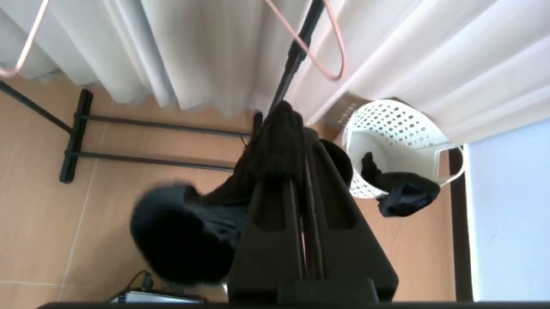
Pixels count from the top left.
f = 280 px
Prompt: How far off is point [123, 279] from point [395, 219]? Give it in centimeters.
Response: 121.7 centimeters

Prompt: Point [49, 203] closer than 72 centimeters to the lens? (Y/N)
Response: N

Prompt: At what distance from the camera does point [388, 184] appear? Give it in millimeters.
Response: 1085 millimeters

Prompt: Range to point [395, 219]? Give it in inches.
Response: 52.7 inches

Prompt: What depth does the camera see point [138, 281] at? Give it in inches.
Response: 42.9 inches

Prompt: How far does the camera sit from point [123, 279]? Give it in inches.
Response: 42.8 inches

